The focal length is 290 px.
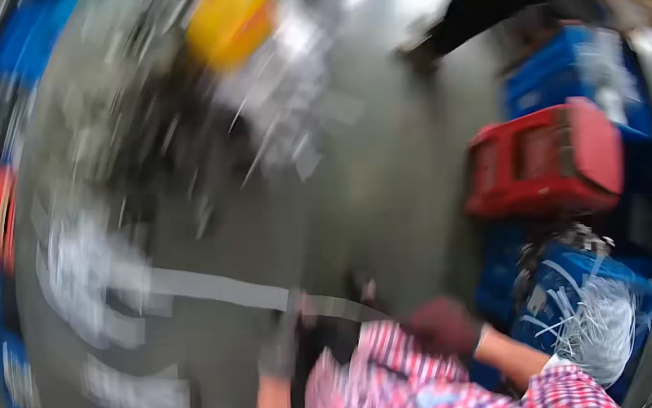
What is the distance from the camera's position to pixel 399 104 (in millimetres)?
1405

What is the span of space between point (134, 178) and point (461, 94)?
1469mm

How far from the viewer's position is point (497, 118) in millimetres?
1229

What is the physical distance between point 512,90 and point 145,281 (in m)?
1.559

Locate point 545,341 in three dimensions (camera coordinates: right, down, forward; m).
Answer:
(0.648, 0.382, 0.602)

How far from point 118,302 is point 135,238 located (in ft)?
0.532

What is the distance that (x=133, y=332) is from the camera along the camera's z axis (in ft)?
1.631

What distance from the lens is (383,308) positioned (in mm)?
1166

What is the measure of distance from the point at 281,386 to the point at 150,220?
382 millimetres

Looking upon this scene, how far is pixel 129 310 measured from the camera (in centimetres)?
48.9

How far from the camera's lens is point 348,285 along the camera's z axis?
1226 millimetres

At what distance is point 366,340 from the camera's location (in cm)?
52.6

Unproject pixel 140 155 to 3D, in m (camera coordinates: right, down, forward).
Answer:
(-0.292, -0.084, 0.389)

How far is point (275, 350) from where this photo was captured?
35.4 centimetres

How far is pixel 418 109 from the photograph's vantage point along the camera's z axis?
139.1 centimetres

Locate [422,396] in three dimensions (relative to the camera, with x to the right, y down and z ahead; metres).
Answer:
(0.108, 0.209, 0.258)
